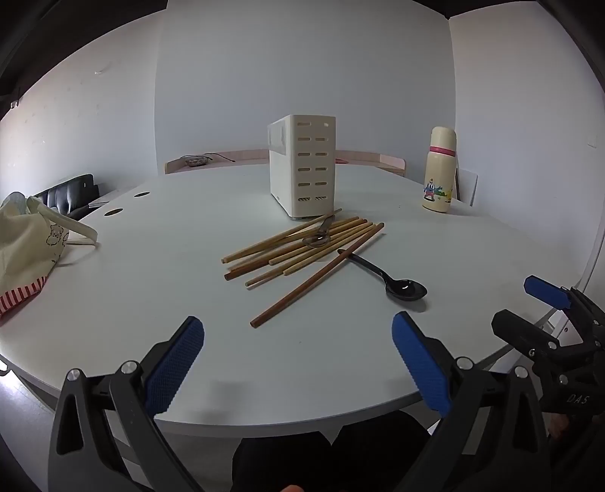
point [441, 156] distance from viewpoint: 41.4 cm
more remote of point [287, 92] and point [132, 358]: Point [287, 92]
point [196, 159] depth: 144.5 cm
